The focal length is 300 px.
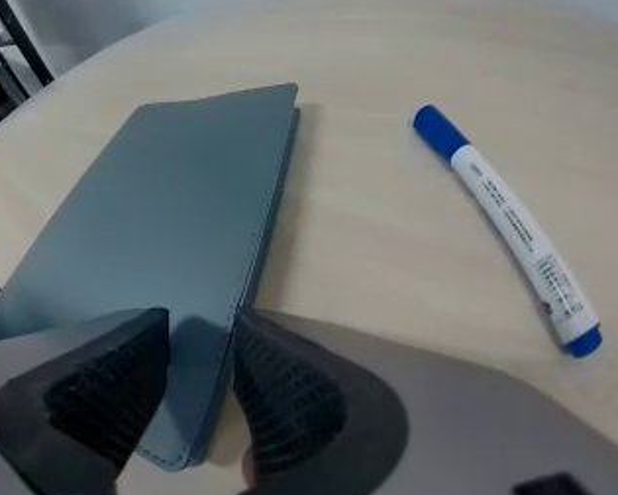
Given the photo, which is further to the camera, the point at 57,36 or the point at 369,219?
the point at 57,36

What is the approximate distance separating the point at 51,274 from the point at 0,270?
7.9 centimetres

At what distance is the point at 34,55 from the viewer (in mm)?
440

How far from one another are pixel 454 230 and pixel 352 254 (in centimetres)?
5.0

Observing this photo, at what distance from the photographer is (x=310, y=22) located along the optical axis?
1.004ft

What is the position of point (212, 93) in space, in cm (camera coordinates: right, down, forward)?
(-8.2, -13.9, 23.5)

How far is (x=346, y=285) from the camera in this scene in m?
0.138

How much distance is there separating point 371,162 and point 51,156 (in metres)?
0.298

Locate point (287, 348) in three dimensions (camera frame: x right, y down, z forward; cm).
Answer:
(-0.5, 2.8, 8.7)

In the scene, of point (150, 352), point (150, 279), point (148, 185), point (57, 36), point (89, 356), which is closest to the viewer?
point (89, 356)

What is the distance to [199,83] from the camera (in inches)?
9.85

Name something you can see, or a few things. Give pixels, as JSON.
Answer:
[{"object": "marker", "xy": [511, 228]}]

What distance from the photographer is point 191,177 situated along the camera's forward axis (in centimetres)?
14.8

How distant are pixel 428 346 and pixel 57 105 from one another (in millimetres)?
490

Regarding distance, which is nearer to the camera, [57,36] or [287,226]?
[287,226]

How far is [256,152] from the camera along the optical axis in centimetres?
15.4

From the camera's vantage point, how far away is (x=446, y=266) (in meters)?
0.140

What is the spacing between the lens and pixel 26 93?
119.1cm
